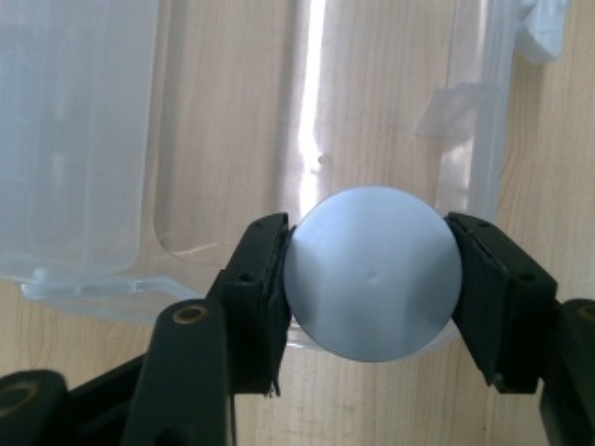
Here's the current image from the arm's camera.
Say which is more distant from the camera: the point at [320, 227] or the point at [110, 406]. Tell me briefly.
Farther: the point at [320, 227]
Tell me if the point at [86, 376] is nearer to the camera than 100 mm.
No
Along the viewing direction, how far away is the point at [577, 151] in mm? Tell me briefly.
It's roughly 216 mm from the lens.
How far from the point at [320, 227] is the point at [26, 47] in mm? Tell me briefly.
Straight line: 291 mm.
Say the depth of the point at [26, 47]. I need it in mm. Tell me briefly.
Close to 280 mm.
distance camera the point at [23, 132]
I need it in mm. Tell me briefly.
283 mm or so.
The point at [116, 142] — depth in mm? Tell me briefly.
It's 270 mm away.
